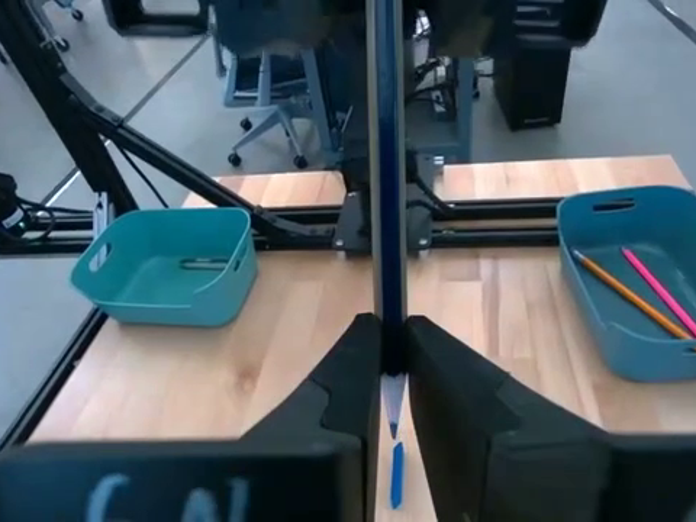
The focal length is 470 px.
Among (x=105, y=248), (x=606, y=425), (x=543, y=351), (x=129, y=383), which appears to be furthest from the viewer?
(x=105, y=248)

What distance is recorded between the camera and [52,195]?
2520mm

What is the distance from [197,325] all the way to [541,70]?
2.152 metres

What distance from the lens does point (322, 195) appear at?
0.724 meters

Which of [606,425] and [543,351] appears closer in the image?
[606,425]

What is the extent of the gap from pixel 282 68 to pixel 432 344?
2.315m

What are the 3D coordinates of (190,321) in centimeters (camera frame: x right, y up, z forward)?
(-18.3, -7.0, 54.9)

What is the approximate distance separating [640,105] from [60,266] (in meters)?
2.961

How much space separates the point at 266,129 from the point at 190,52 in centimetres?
176.0

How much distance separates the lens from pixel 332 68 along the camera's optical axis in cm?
190.0

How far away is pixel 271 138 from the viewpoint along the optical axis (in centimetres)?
276.0

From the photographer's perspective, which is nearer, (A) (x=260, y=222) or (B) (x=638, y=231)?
(B) (x=638, y=231)

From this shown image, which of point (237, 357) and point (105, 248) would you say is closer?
point (237, 357)

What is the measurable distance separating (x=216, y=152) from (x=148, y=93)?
4.161 ft

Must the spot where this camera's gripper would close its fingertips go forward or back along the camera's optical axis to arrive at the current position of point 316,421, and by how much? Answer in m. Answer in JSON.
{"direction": "back", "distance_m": 0.048}

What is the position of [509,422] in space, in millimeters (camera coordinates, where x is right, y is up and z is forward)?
(21, -21, 60)

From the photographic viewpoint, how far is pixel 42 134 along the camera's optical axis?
3175mm

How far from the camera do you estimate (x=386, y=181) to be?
97 millimetres

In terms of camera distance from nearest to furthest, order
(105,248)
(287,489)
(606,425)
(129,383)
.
(287,489) < (606,425) < (129,383) < (105,248)

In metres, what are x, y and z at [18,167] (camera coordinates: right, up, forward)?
(-2.000, 0.568, 2.841)

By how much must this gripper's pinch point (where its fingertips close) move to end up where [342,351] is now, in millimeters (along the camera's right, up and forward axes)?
(-13, 1, -23)

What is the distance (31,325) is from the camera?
73.18 inches

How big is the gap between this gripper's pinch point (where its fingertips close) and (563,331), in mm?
434

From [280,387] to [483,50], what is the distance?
403 millimetres

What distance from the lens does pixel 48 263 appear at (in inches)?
84.59

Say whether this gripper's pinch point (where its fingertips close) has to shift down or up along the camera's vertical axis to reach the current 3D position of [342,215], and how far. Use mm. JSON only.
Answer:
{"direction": "up", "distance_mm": 80}

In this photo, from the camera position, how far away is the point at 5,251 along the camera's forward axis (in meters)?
0.736
